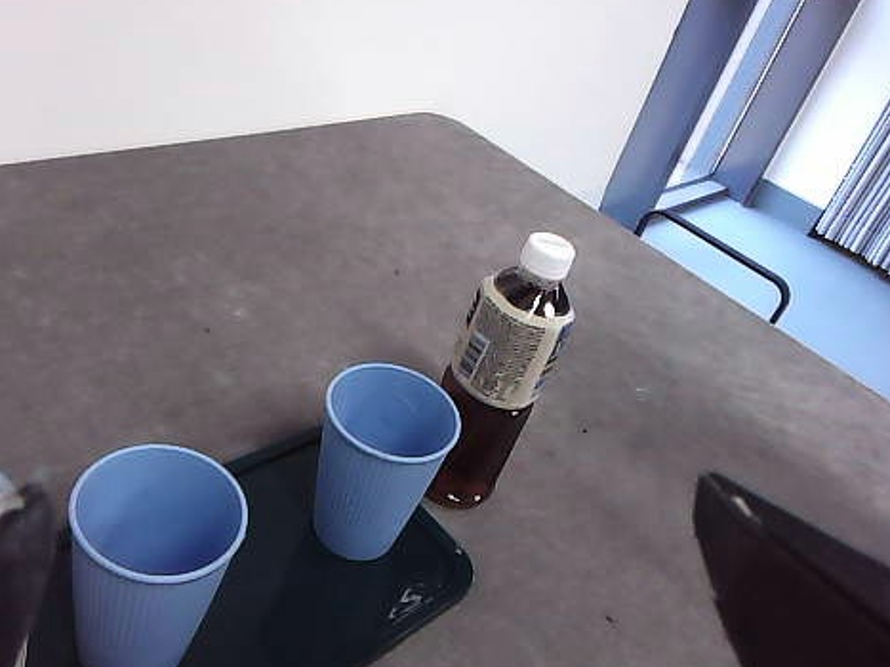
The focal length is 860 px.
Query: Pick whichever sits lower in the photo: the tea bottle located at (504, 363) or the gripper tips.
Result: The gripper tips are lower in the photo.
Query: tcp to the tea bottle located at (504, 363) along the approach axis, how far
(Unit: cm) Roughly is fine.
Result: 40 cm from the fingertips.
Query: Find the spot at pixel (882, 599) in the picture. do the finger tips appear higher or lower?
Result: The finger tips are higher in the picture.
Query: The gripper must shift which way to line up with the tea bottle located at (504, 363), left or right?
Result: Right for the tea bottle located at (504, 363).
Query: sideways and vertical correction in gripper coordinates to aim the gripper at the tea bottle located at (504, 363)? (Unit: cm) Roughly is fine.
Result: It's 8 cm right and 16 cm down in the gripper's frame.
